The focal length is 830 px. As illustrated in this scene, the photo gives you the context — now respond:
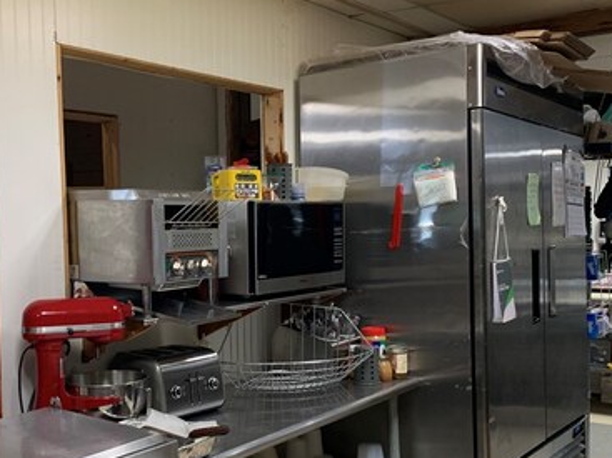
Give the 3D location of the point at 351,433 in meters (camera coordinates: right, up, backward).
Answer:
(0.19, -0.87, -3.46)

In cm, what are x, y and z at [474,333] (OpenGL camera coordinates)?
(65, -41, -325)

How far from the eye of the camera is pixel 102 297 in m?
2.50

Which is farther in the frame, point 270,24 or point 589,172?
point 589,172

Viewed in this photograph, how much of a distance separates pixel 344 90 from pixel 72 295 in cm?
155

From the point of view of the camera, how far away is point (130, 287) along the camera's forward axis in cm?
248

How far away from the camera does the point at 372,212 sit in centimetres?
345

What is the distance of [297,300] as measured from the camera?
328cm

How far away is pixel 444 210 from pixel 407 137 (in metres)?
0.33

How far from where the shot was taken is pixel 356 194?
11.5ft

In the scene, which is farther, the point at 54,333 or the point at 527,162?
the point at 527,162

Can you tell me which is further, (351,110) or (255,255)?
(351,110)

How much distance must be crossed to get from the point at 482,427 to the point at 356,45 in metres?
1.84

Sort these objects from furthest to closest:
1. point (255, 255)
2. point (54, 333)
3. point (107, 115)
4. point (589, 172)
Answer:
1. point (589, 172)
2. point (107, 115)
3. point (255, 255)
4. point (54, 333)

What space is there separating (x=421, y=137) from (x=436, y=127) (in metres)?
0.07

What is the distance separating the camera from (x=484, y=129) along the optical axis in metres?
3.22

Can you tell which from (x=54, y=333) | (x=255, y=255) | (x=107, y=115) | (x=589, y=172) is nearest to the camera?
(x=54, y=333)

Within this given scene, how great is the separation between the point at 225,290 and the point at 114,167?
1879 millimetres

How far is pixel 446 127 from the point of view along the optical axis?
10.7 feet

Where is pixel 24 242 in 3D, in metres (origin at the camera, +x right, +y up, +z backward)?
(-0.85, -0.04, -2.45)

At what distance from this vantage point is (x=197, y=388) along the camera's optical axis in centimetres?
259

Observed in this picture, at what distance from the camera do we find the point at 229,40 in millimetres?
3349

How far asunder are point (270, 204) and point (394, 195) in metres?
0.68
